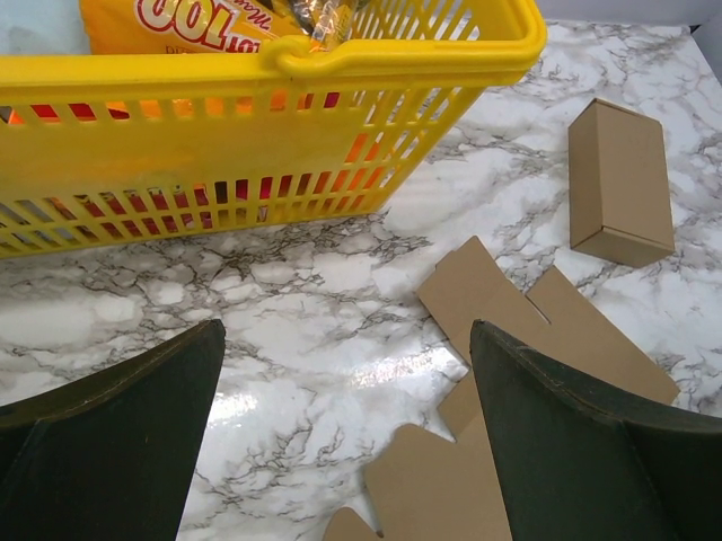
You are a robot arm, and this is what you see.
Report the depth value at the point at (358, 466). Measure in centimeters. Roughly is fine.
That's 37 cm.
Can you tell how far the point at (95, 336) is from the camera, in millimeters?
Somewhere near 360 mm.
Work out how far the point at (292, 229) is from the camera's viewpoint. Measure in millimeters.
Close to 433 mm.
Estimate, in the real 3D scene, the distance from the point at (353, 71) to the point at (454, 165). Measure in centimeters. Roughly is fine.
Around 31 cm.
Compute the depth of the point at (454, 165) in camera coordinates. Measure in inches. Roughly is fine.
20 in.
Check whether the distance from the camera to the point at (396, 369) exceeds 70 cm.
no
